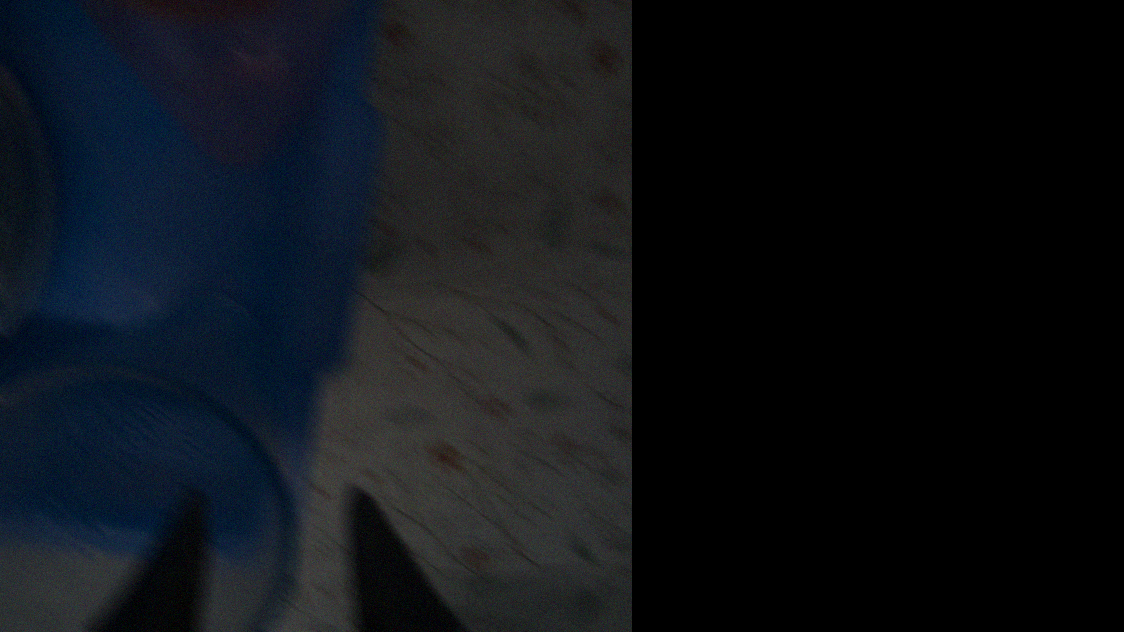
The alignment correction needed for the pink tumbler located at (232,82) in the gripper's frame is 1 cm left and 9 cm up.
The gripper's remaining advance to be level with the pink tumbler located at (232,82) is 5 cm.
